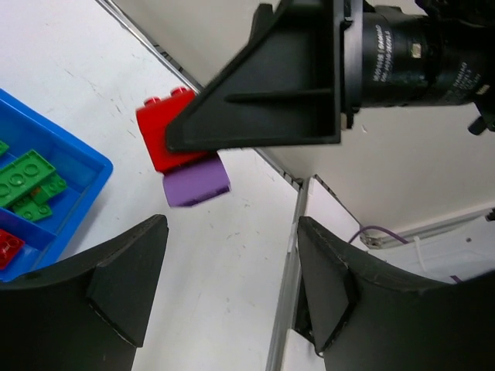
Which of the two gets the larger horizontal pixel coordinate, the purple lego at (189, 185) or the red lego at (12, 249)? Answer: the purple lego
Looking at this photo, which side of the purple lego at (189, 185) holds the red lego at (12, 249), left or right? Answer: left
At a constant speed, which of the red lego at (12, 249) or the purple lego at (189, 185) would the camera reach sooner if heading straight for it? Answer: the purple lego
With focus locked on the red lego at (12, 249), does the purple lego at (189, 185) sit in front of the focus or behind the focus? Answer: in front of the focus
